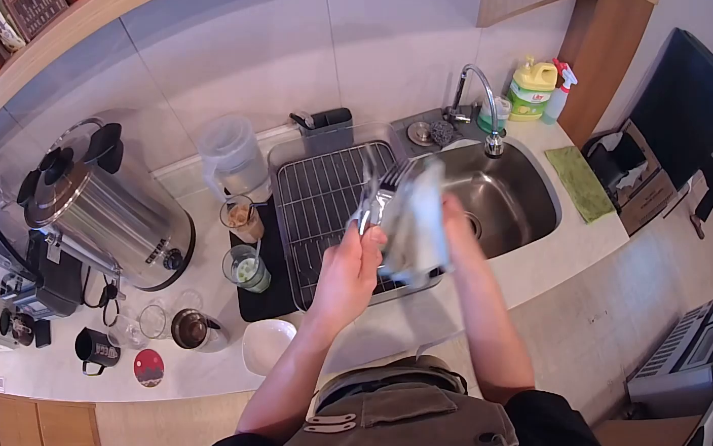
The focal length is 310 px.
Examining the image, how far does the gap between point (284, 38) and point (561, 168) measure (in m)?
0.862

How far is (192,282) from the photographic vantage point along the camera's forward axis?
69.4cm

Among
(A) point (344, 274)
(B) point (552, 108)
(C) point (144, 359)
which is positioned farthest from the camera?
(B) point (552, 108)

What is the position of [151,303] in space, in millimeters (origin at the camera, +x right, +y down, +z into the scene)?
(-540, 215, 678)

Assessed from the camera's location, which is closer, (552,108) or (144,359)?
(144,359)

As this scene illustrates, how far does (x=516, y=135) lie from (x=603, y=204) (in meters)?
0.374

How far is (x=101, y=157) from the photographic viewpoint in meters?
0.394

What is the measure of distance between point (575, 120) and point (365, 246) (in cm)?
132.9

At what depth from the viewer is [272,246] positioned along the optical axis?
0.719 meters

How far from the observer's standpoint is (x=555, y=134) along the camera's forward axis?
0.879 meters

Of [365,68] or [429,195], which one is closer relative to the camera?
[429,195]

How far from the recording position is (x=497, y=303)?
37.7 centimetres

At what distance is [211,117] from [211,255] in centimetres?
34.6

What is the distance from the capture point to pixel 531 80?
75.1 centimetres

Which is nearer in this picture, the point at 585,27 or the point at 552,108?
the point at 585,27

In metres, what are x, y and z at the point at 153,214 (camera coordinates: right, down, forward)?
(-0.456, -0.021, 0.595)

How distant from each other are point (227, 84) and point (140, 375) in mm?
745

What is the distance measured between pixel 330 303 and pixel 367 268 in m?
0.059

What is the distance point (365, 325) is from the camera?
652 millimetres

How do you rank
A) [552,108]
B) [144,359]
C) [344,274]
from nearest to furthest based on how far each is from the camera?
[344,274]
[144,359]
[552,108]

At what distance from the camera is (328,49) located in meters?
0.621

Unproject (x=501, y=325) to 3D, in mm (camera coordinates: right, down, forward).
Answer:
(199, 136, 373)

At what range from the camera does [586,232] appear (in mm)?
711
